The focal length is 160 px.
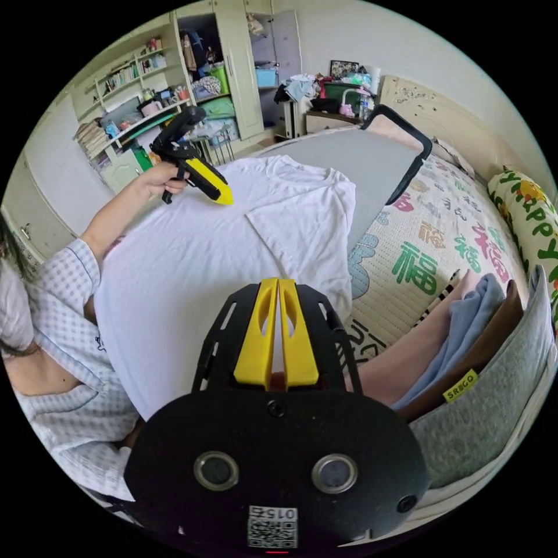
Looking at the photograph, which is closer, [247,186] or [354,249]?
[354,249]

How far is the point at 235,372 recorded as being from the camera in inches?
2.36

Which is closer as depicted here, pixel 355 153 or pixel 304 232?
pixel 304 232

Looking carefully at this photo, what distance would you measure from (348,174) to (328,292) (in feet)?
1.26

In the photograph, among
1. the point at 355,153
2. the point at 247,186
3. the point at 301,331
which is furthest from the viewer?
the point at 355,153

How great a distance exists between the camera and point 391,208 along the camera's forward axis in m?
0.32

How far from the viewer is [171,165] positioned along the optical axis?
0.23 meters

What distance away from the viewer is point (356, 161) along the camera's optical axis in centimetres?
43.1

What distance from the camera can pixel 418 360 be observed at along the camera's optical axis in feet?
0.45

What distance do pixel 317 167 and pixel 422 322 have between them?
0.47m

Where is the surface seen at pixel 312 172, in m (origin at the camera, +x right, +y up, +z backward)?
(0.091, 0.303, -0.385)

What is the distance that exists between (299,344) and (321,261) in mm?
197

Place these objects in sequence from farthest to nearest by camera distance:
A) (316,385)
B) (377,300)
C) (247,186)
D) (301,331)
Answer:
(247,186) > (377,300) > (301,331) > (316,385)

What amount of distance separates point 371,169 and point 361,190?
6.98 inches

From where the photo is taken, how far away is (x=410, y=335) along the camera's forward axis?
164 millimetres

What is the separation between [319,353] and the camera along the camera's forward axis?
68mm

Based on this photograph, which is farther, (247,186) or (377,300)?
(247,186)

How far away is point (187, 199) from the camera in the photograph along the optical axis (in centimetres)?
38.0

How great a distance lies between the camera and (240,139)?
1688mm

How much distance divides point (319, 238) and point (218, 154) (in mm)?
2300

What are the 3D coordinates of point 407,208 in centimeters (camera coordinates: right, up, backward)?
(33.3, 19.2, -32.1)

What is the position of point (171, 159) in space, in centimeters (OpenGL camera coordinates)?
(-20.8, 23.9, -22.1)

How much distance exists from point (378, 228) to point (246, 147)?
96.60 inches
